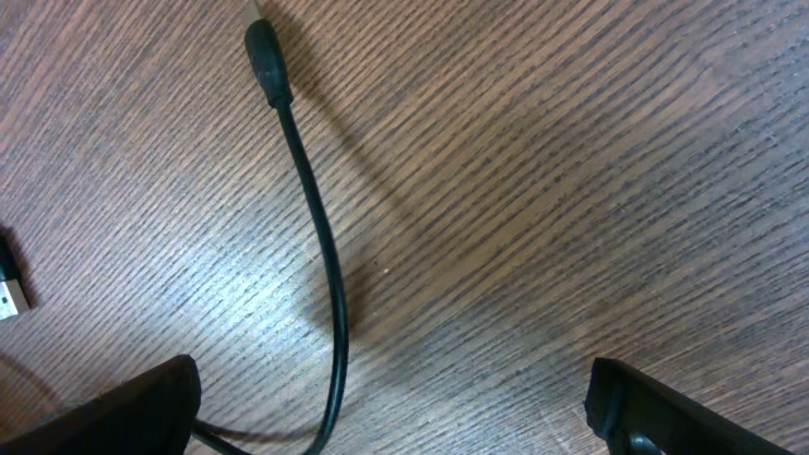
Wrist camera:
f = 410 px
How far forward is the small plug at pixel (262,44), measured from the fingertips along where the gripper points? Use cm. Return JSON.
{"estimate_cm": 4.0}
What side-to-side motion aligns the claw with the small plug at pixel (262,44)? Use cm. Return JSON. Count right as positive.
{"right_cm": -3.5}
